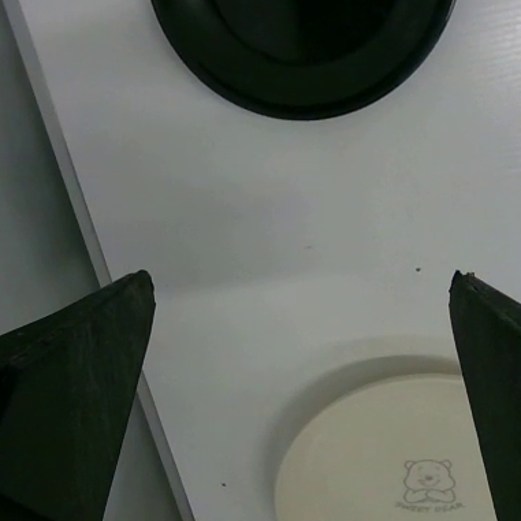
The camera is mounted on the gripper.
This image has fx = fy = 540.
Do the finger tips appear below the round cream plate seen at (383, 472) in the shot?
no

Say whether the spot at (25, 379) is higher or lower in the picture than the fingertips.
lower

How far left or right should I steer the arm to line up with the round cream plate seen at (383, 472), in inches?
right by 1.8 in

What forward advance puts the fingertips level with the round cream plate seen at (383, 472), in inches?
0.7 in

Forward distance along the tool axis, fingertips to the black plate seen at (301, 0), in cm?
16.8 cm

